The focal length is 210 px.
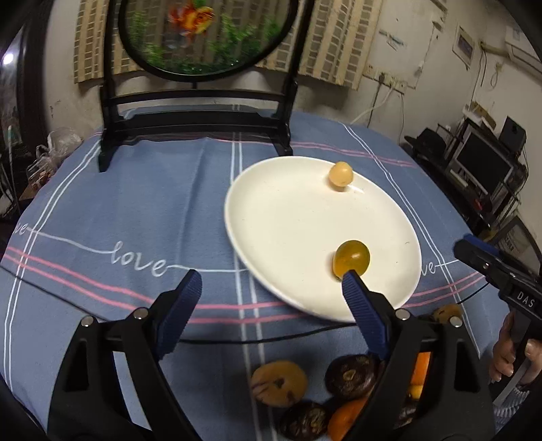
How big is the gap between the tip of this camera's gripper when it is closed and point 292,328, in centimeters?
8.1

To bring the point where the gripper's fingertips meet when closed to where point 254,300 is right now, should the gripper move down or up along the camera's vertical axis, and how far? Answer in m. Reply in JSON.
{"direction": "down", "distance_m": 0.044}

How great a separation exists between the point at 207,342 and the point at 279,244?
0.422 ft

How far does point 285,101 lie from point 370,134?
341 millimetres

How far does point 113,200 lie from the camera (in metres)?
0.22

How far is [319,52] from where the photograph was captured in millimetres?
662

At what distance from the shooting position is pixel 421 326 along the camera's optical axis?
0.06m

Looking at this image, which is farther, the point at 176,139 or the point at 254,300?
the point at 176,139

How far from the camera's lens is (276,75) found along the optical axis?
0.84 metres

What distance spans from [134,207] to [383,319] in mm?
276

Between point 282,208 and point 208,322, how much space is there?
0.546 ft

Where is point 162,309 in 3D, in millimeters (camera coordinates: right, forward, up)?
(-46, 73, -40)

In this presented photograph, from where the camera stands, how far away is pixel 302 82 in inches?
34.58

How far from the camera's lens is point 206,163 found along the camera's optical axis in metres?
0.32

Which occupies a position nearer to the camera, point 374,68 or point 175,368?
point 175,368

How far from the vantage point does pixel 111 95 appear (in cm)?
24.5

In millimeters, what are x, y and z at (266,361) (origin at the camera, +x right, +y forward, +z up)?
(-3, 143, -123)

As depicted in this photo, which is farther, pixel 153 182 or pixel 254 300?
pixel 153 182

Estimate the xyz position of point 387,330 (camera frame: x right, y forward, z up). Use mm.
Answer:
(46, 64, -46)

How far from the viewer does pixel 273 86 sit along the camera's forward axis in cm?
88.5

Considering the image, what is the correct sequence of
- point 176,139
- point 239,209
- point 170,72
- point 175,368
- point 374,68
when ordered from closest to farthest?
point 175,368 < point 239,209 < point 170,72 < point 176,139 < point 374,68

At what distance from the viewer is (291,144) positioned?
41.0 centimetres

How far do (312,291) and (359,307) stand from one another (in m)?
0.11

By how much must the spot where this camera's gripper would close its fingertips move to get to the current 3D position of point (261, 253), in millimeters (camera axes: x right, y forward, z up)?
(-9, 81, -5)

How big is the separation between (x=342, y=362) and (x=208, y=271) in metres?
0.15

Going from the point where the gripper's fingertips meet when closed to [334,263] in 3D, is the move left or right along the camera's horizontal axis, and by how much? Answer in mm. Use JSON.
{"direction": "right", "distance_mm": 66}

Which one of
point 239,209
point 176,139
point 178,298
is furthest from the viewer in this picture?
point 176,139
